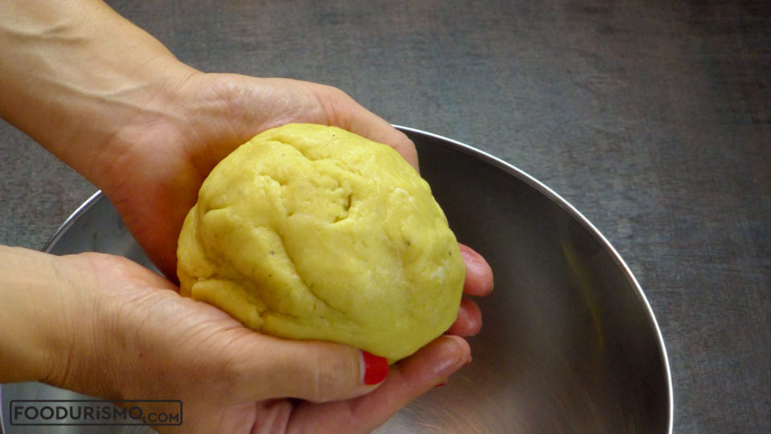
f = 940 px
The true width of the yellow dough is 12.5cm.
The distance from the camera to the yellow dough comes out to 41.5cm.
